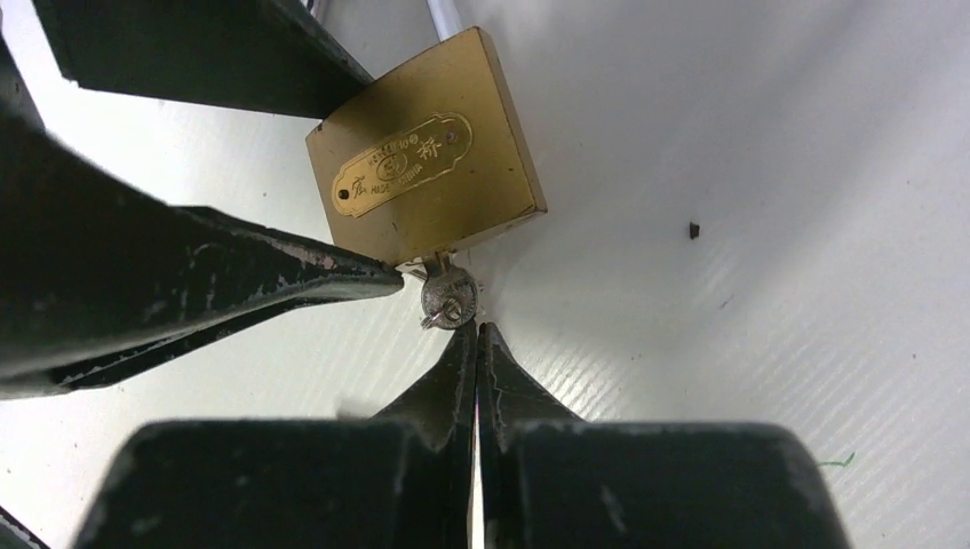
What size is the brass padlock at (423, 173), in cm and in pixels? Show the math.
Physical size ≈ 5.1 cm
Endpoints: (390, 72), (450, 251)
Size in the image = sqrt((450 - 390)^2 + (251 - 72)^2) = 189 px
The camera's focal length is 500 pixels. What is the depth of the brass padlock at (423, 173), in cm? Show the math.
Distance = focal length * physical size / size in the image = 500 * 5.1 / 189 = 13.5 cm
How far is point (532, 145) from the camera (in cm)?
15.0
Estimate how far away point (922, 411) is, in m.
0.14
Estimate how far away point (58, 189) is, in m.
0.04
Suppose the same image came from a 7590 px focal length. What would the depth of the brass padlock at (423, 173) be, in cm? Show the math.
Distance = focal length * physical size / size in the image = 7590 * 5.1 / 189 = 204.8 cm
